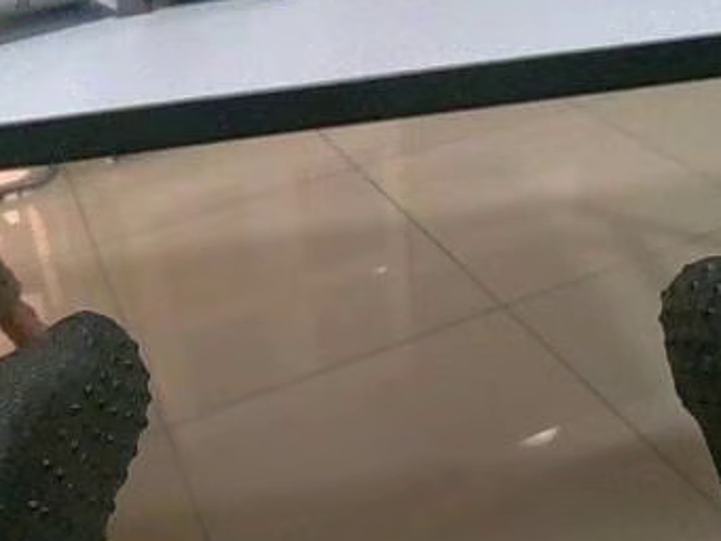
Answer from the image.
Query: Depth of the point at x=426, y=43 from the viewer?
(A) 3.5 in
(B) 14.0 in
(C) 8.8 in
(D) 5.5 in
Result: (B) 14.0 in
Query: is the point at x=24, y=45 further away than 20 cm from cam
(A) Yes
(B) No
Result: (A) Yes
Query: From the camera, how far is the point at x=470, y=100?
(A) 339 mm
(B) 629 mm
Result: (A) 339 mm
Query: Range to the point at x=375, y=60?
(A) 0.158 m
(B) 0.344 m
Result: (B) 0.344 m
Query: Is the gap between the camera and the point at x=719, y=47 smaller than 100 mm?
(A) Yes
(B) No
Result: (B) No
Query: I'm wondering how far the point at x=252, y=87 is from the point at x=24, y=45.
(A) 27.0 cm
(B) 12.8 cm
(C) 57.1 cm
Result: (B) 12.8 cm
